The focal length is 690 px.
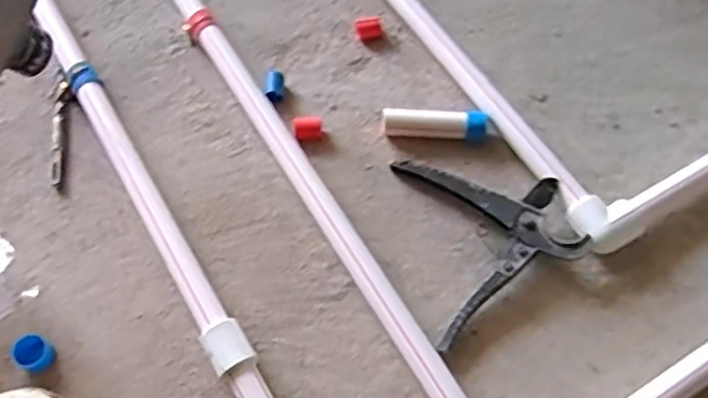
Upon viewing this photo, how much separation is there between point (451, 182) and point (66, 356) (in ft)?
1.227

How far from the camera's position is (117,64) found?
73.7cm

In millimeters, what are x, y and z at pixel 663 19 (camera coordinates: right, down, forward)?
(333, -193, 741)

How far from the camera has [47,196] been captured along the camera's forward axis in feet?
2.190

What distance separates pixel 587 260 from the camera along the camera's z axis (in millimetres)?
621

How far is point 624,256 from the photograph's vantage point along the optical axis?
0.623 meters

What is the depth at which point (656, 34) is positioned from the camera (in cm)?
73.3

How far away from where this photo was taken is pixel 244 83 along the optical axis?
711mm

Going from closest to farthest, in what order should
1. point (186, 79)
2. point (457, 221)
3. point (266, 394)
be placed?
point (266, 394) → point (457, 221) → point (186, 79)

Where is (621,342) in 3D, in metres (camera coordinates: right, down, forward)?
(0.227, 0.122, 0.585)

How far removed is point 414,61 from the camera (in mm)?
727

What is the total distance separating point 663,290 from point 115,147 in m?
0.528

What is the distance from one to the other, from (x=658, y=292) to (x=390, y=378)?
0.247 metres

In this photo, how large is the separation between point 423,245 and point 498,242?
68 millimetres

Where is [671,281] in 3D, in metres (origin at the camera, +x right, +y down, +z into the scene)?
(0.279, 0.073, 0.607)

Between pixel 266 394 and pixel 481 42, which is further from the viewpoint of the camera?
pixel 481 42

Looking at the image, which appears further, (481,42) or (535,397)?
(481,42)

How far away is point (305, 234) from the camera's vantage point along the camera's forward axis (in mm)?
643

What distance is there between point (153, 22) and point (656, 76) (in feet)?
1.768

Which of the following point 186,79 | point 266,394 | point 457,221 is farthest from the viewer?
point 186,79

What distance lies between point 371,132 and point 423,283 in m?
0.166

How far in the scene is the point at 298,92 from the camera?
0.711 m

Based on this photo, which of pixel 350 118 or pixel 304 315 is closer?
pixel 304 315
